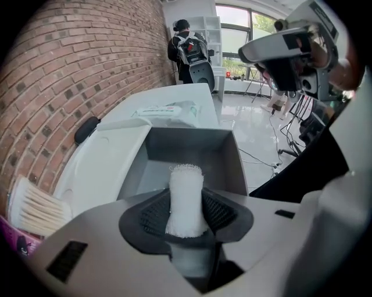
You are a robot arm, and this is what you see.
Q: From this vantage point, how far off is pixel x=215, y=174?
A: 0.131 m
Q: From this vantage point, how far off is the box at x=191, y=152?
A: 0.152 m
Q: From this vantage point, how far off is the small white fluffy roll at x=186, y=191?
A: 0.102 m
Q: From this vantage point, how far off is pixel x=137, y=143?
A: 0.097 m
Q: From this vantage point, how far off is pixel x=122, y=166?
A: 0.078 m
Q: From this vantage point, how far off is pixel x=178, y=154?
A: 0.154 m
